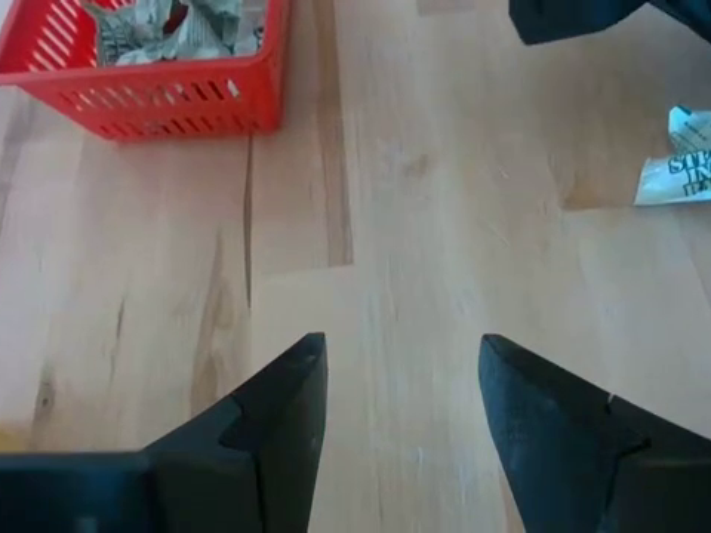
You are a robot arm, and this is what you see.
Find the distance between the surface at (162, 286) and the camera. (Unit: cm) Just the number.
20

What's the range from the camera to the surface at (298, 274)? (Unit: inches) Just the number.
8

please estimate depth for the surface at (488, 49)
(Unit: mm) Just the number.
233

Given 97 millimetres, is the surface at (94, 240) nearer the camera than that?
No

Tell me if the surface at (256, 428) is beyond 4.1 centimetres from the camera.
Yes

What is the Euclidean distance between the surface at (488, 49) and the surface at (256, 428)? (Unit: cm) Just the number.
23

